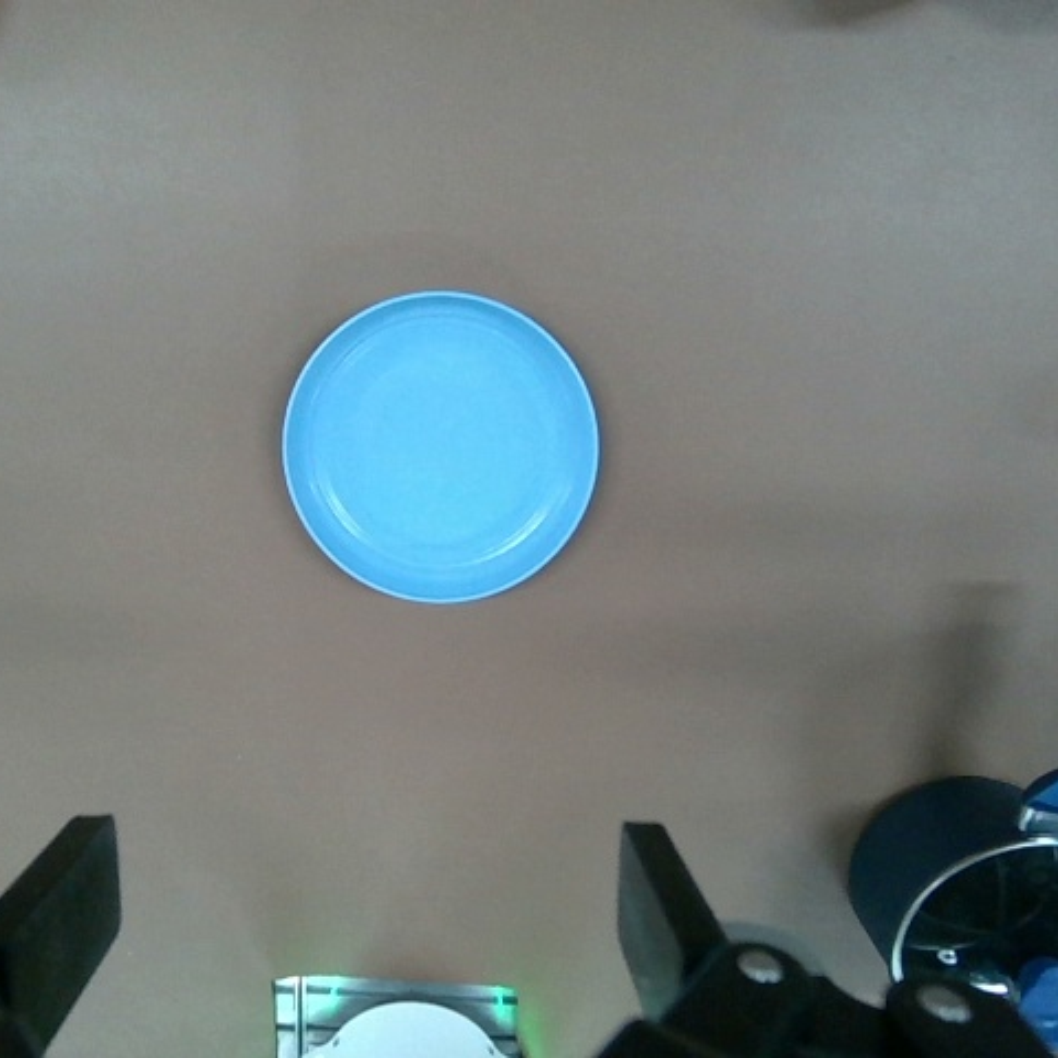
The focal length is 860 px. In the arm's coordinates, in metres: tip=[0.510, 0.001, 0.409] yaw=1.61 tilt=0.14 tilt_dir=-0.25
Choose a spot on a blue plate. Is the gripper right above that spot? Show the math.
Blue plate: at (439, 452)
Spot straight below the gripper: (434, 468)
Offset right in the image ~ 0.003 m
Offset up in the image ~ 0.010 m
Image right, in the arm's axes = (cos(yaw), sin(yaw)) = (cos(1.61), sin(1.61)) = (-0.039, 0.999)
Image up, in the arm's axes = (-sin(yaw), cos(yaw)) = (-0.999, -0.039)
Move = offset right * image right + offset up * image up = 0.003 * (-0.039, 0.999) + 0.010 * (-0.999, -0.039) = (-0.010, 0.003) m
Target = tip + move = (0.510, 0.001) + (-0.010, 0.003) = (0.500, 0.004) m
Length of the move = sqrt((-0.010)**2 + 0.003**2) = 0.010 m
Lined up (within 0.02 m)? 0.010 < 0.02, so yes
